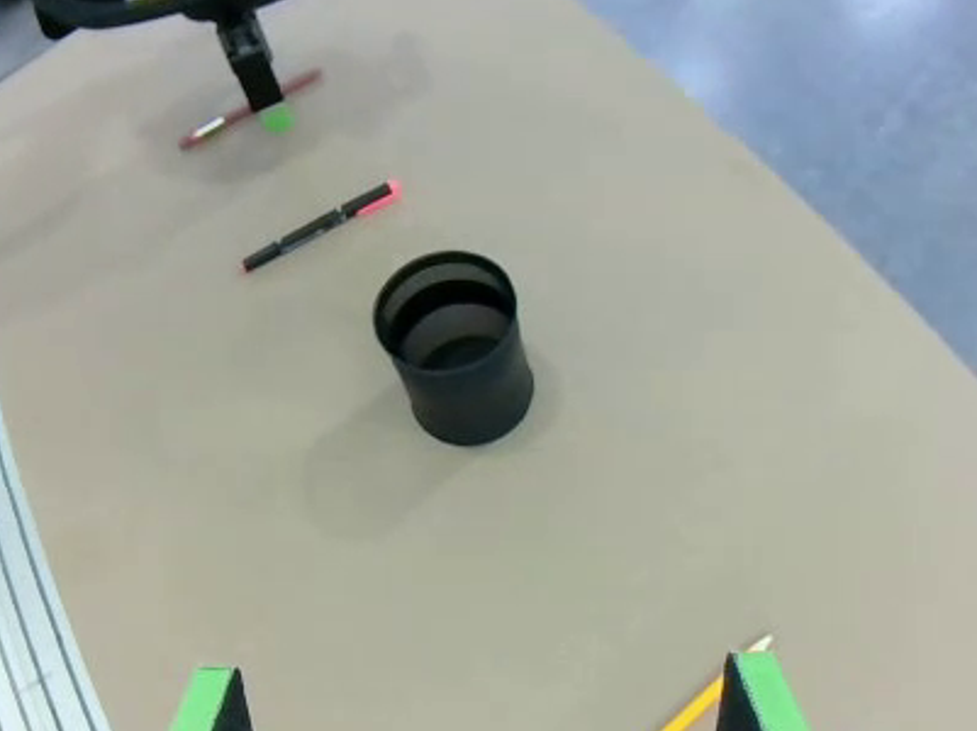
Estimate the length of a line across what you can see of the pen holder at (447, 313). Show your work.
True size ~ 12.1 cm
Opposite edges: (433, 254), (473, 445)
Size in pixels = sqrt((473 - 433)**2 + (445 - 254)**2) = 195 px
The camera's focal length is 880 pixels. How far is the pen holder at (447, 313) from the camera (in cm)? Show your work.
Depth = focal length * true size / size in pixels = 880 * 12.1 / 195 = 54.6 cm
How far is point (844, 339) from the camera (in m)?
0.554
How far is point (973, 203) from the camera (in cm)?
168.3
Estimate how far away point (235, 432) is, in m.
0.597
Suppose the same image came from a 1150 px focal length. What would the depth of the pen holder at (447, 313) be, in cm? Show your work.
Depth = focal length * true size / size in pixels = 1150 * 12.1 / 195 = 71.4 cm
